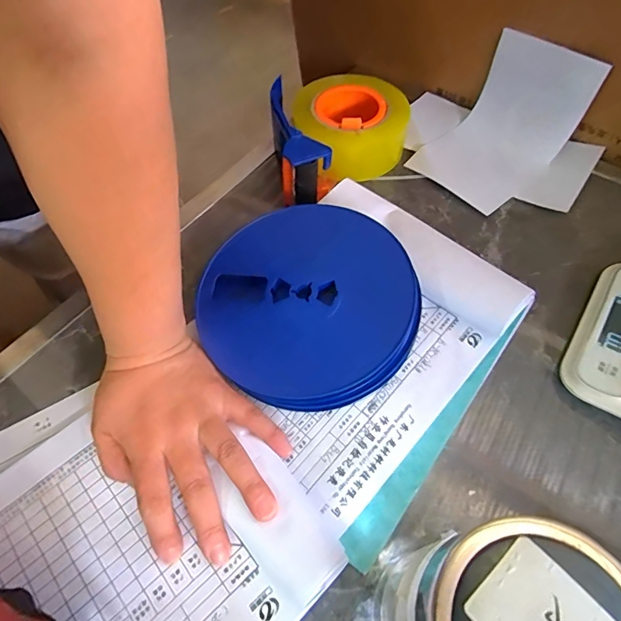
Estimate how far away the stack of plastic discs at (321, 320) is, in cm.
36.1
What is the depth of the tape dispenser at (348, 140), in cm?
45.7
